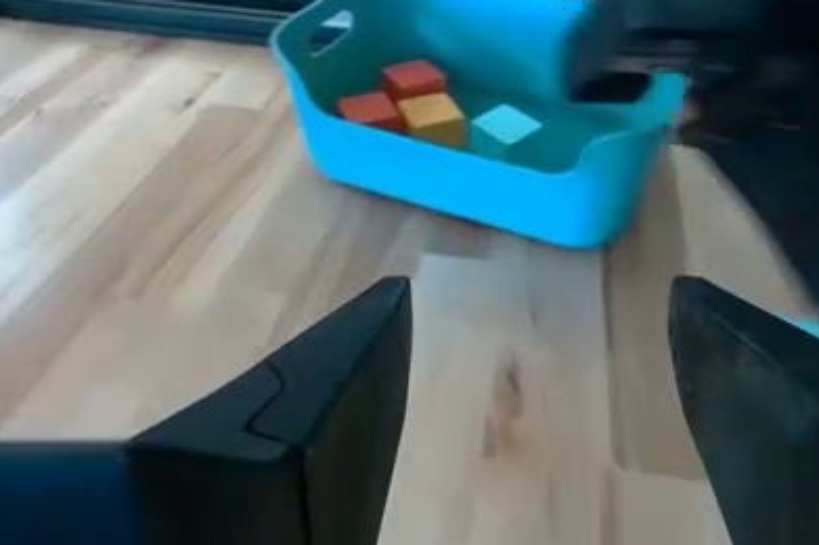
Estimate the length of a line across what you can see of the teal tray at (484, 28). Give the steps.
Physical span ≈ 20.1 cm
Opposite edges: (272, 37), (659, 147)
Span in pixels = sqrt((659 - 272)^2 + (147 - 37)^2) = 402 px
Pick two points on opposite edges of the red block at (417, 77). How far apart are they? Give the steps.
Physical span ≈ 3.7 cm
Opposite edges: (383, 84), (443, 73)
Span in pixels = sqrt((443 - 383)^2 + (84 - 73)^2) = 61 px
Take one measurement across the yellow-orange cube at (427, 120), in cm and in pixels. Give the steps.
Physical span ≈ 3.3 cm
Opposite edges: (405, 120), (463, 120)
Span in pixels = 463 - 405 = 58 px
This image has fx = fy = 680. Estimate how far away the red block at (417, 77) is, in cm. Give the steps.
Distance = focal length * physical span / span in pixels = 680 * 3.7 / 61 = 41.2 cm
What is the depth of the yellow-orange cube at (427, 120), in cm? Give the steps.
Distance = focal length * physical span / span in pixels = 680 * 3.3 / 58 = 38.7 cm
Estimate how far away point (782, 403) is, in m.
0.07
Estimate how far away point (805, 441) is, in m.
0.07
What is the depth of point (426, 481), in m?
0.24
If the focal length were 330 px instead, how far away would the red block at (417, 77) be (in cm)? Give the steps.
Distance = focal length * physical span / span in pixels = 330 * 3.7 / 61 = 20.0 cm
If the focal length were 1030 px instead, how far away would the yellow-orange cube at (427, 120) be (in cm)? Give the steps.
Distance = focal length * physical span / span in pixels = 1030 * 3.3 / 58 = 58.6 cm
